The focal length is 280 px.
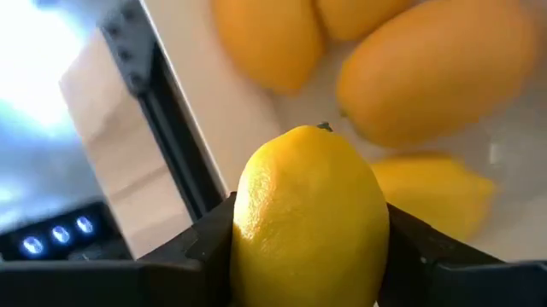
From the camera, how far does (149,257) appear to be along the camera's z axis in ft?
0.198

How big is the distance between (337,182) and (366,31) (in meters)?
0.088

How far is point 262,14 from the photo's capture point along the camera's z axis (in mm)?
125

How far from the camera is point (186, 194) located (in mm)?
212

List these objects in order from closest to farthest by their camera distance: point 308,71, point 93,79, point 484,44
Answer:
point 484,44
point 308,71
point 93,79

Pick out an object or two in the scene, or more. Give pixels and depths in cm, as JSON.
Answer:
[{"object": "lemon", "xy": [309, 217], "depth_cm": 6.6}]

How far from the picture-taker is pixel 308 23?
126 millimetres

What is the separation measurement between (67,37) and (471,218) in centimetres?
35.6

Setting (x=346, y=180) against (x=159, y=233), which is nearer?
(x=346, y=180)

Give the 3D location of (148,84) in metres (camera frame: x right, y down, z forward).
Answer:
(-0.095, -0.053, 0.204)

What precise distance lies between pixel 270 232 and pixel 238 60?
0.103m

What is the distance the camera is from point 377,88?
0.371ft

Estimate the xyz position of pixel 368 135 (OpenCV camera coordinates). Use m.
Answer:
(0.042, -0.010, 0.125)

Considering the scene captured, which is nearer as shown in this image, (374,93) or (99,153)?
(374,93)

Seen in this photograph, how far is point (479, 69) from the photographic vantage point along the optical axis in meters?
0.099

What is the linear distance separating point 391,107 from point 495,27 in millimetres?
42

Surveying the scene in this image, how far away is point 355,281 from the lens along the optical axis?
68 millimetres

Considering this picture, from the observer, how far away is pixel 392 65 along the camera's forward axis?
0.109m
